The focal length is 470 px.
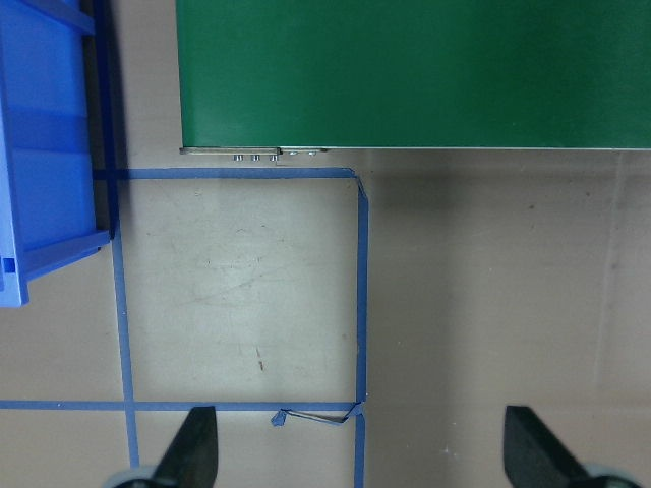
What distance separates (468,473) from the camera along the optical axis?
499 mm

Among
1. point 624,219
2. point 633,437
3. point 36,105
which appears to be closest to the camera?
point 36,105

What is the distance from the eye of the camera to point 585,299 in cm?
46.4

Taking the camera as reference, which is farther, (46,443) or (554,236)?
(46,443)

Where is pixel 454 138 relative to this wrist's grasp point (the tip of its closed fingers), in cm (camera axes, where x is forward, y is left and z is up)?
(21.0, -8.6, 14.2)

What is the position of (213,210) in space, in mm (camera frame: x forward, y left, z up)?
(452, 110, 34)

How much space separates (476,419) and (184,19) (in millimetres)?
457

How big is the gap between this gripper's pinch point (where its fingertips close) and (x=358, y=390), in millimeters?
336

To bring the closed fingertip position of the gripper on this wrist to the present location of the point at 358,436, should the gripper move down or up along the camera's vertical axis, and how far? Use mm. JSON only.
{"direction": "down", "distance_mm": 141}

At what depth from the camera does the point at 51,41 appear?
0.373 metres

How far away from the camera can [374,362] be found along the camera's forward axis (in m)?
0.477

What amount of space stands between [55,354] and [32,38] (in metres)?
0.302

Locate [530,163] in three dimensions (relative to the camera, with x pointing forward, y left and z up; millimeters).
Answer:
(441, -189, 77)

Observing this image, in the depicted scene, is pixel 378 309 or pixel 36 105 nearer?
pixel 36 105

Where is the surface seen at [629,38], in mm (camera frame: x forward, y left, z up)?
(357, -229, 158)

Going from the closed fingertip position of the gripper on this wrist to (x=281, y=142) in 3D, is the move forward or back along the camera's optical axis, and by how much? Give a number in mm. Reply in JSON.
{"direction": "forward", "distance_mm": 211}

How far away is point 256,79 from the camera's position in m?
0.364

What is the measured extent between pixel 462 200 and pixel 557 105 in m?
0.117

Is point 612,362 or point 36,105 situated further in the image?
point 612,362

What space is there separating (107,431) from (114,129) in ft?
1.018

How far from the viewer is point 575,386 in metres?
0.480

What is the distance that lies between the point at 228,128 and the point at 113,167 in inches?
5.77

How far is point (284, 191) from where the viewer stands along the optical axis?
1.470 feet

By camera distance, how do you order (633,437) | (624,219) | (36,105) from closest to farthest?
(36,105)
(624,219)
(633,437)

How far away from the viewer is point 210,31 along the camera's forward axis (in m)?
0.358

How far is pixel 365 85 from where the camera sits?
1.194ft

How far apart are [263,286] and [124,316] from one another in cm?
14.4
